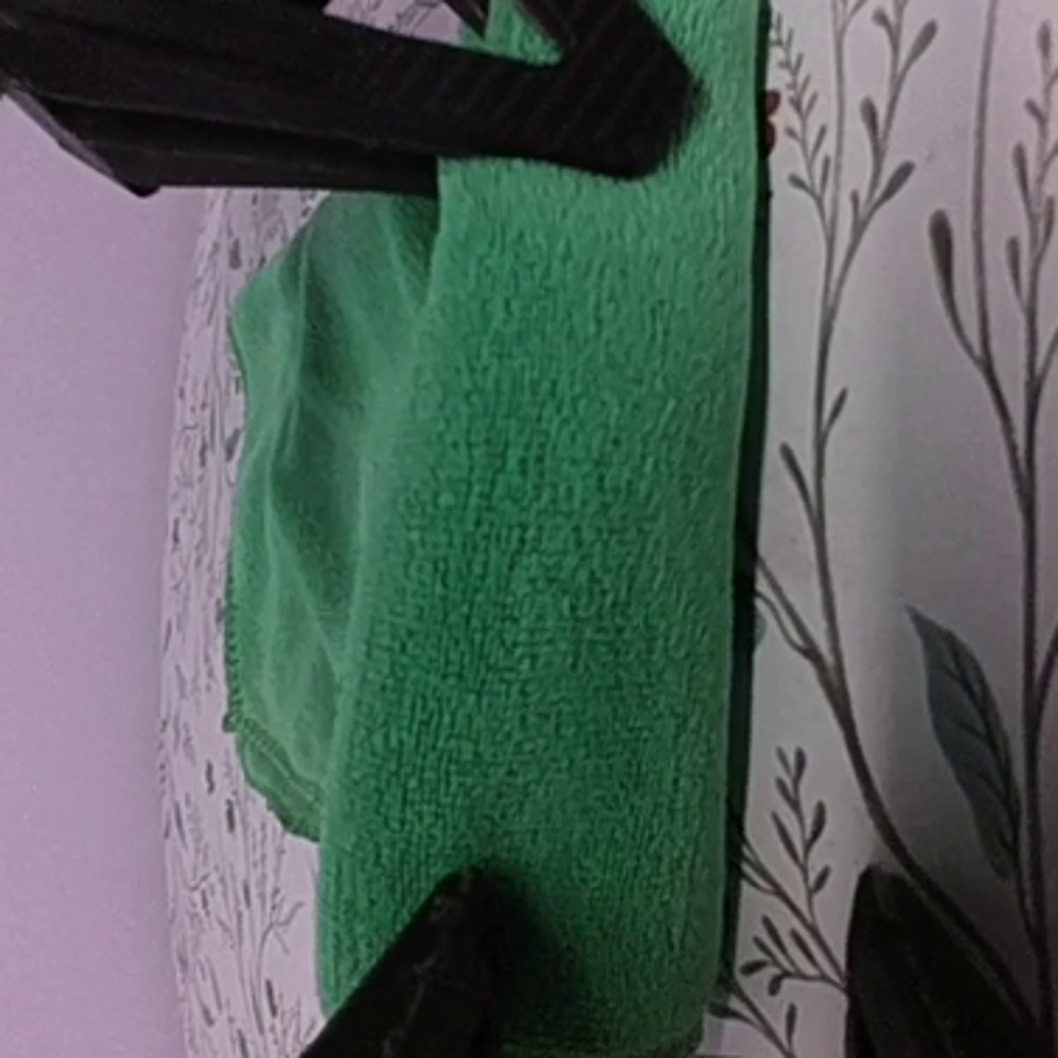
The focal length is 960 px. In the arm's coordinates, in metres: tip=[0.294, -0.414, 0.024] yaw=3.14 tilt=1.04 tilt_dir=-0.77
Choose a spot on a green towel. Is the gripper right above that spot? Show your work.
Green towel: pixel (475, 624)
Where the gripper would land: (674, 919)
Gap right in the image ~ -0.008 m
Gap up in the image ~ 0.032 m
Image right, in the arm's axes = (cos(yaw), sin(yaw)) = (cos(3.14), sin(3.14)) = (-1.000, 0.002)
Image up, in the arm's axes = (-sin(yaw), cos(yaw)) = (-0.002, -1.000)
Move = gap right * image right + gap up * image up = -0.008 * (-1.000, 0.002) + 0.032 * (-0.002, -1.000) = (0.008, -0.032) m
Goal = tip + move = (0.294, -0.414) + (0.008, -0.032) = (0.302, -0.446) m
Distance to move = sqrt(0.008**2 + (-0.032)**2) = 0.033 m
Lined up (within 0.02 m)? 0.033 >= 0.02, so no
